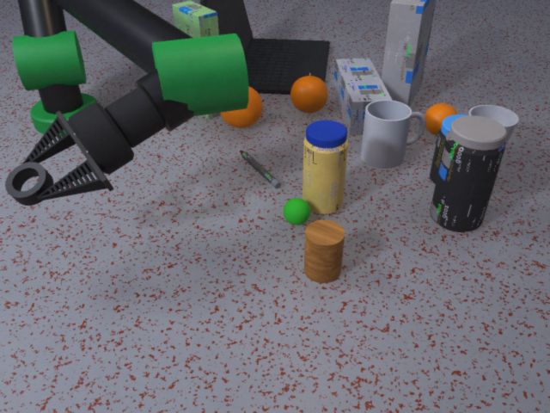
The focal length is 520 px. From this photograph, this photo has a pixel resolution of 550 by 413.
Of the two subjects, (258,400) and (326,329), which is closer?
(258,400)

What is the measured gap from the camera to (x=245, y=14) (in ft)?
4.262

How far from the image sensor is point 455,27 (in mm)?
1436

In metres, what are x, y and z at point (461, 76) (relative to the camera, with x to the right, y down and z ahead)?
(0.426, -0.297, 1.176)

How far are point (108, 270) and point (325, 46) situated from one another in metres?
0.850

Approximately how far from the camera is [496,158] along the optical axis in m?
0.668

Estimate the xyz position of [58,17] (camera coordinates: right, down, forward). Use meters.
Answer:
(-0.392, -0.341, 0.932)

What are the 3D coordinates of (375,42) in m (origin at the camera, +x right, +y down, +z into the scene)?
(0.264, -0.428, 1.349)

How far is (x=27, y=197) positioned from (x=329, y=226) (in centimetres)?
36.0

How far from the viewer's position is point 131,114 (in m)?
0.607

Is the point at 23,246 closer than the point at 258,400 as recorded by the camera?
No

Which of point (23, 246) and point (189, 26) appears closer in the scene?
point (23, 246)

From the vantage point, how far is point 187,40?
0.630m

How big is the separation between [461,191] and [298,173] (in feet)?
0.907

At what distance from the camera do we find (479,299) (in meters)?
0.645

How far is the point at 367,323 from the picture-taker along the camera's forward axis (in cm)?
61.6

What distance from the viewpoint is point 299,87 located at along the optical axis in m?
1.001

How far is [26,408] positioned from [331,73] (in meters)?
0.924

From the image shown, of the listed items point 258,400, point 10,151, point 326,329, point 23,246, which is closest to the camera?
point 258,400

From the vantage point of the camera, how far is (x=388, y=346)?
23.25 inches

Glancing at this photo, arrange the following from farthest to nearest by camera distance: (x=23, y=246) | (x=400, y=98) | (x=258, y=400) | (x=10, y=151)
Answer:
(x=400, y=98) > (x=10, y=151) > (x=23, y=246) > (x=258, y=400)

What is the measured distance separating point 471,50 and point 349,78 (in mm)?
479

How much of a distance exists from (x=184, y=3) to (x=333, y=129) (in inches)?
17.22
